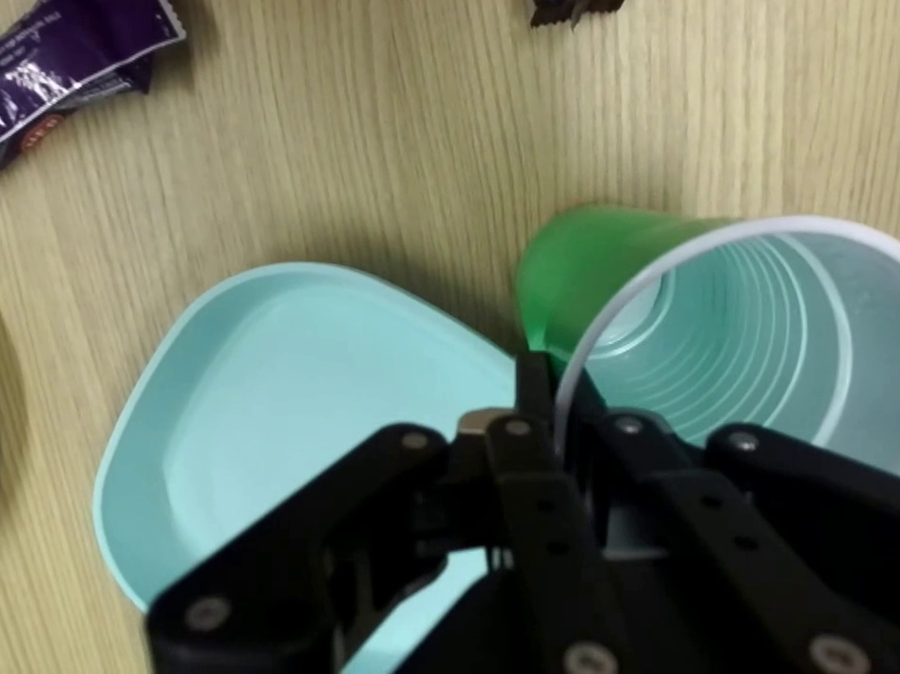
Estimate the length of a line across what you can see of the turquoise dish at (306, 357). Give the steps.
Physical span ≈ 15.7 cm
Edges: (94, 496), (432, 307)
Apparent span = √((432 - 94)² + (496 - 307)²) = 387 px
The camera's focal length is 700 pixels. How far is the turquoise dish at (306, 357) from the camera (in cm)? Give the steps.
Depth = focal length · physical span / apparent span = 700 · 15.7 / 387 = 28.4 cm
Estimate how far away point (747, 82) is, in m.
0.236
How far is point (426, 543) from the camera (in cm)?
12.4
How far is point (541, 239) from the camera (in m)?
0.249
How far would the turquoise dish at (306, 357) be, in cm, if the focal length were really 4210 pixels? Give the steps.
Depth = focal length · physical span / apparent span = 4210 · 15.7 / 387 = 170.8 cm
